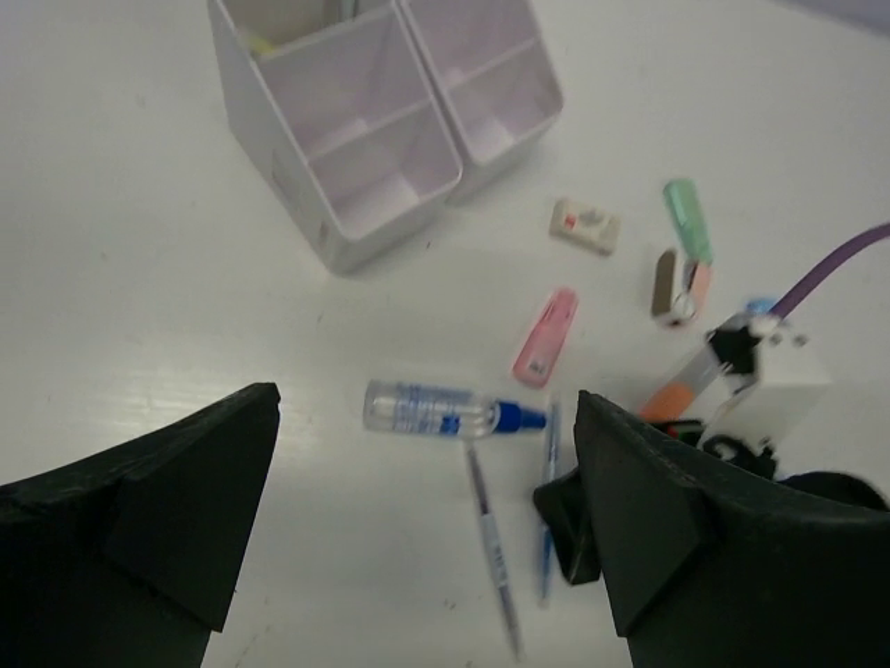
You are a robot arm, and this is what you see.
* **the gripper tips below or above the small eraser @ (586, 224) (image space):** below
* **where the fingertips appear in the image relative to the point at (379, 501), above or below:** above
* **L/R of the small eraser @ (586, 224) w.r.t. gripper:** right
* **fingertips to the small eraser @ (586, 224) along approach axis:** 27.2 cm
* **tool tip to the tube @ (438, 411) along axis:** 11.4 cm
